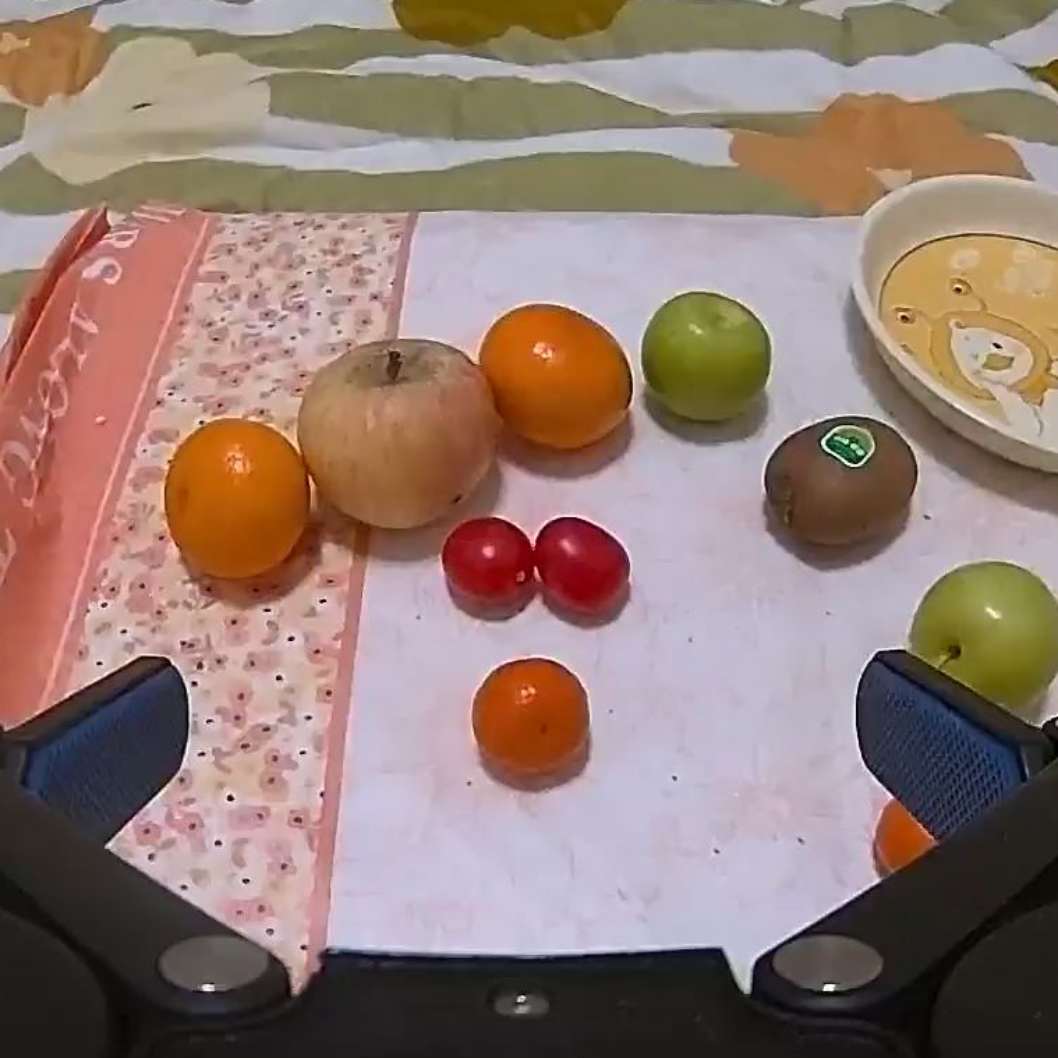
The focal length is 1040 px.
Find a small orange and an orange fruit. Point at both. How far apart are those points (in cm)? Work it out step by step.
Small orange: at (534, 722), depth ≈ 31.4 cm
Orange fruit: at (556, 370), depth ≈ 39.3 cm
Difference in the image plane ≈ 11.3 cm
Depth difference = 39.3 − 31.4 = 7.9 cm
Straight-line distance = √(difference in the image plane² + depth difference²) = √(11.3² + 7.9²) = 13.8 cm
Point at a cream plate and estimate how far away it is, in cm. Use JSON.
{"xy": [1053, 332], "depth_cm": 46.0}
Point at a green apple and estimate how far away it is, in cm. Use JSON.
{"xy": [991, 621], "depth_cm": 31.3}
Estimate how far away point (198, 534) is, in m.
0.361
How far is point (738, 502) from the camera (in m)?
0.404
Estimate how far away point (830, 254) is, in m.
0.508
